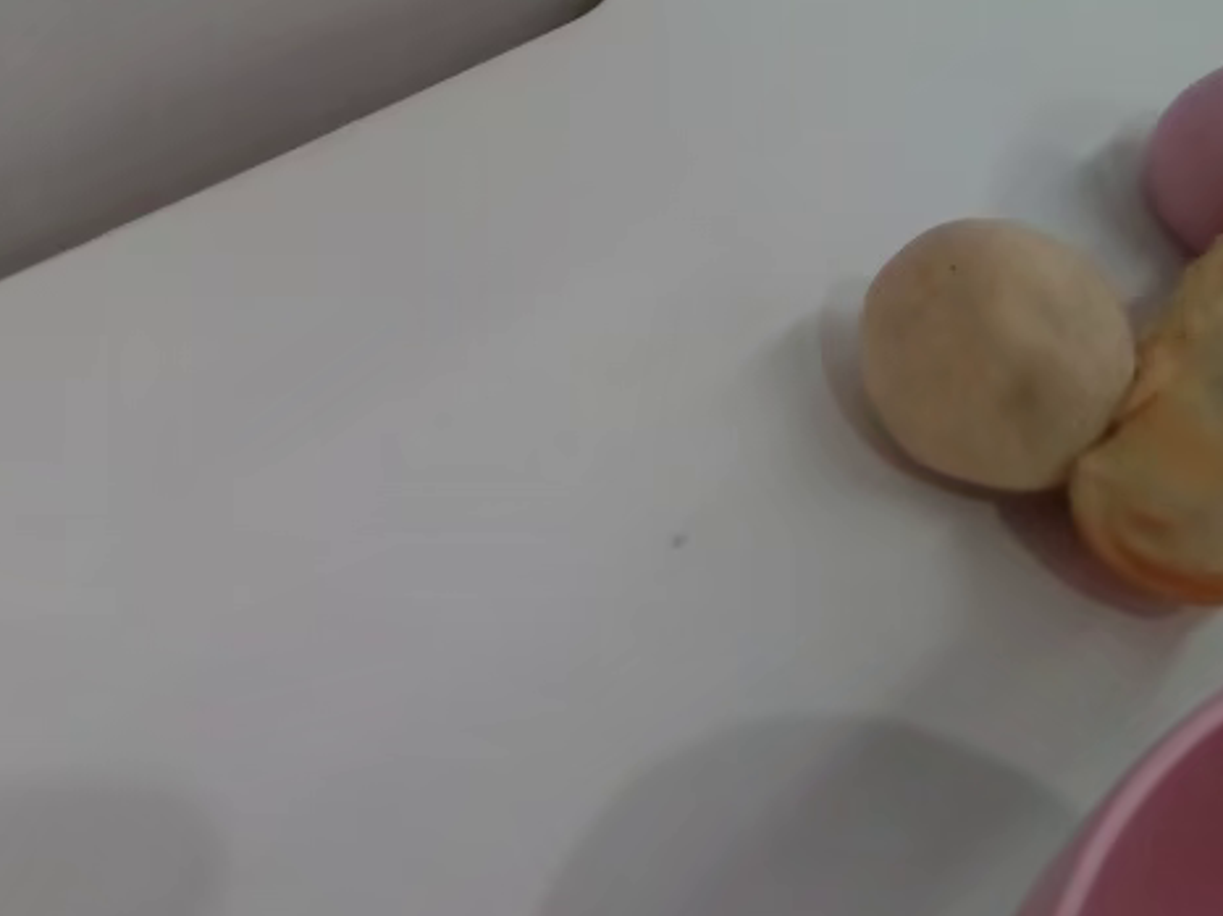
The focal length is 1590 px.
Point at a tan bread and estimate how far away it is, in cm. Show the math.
Pixel: (998, 345)
Opposite edges: (868, 292), (1110, 413)
Size in pixels = sqrt((1110 - 868)^2 + (413 - 292)^2) = 271 px
True size: about 6.0 cm
Depth = focal length * true size / size in pixels = 1590 * 6.0 / 271 = 35.2 cm
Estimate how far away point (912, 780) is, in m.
0.328
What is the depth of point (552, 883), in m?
0.297
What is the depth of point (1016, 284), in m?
0.351
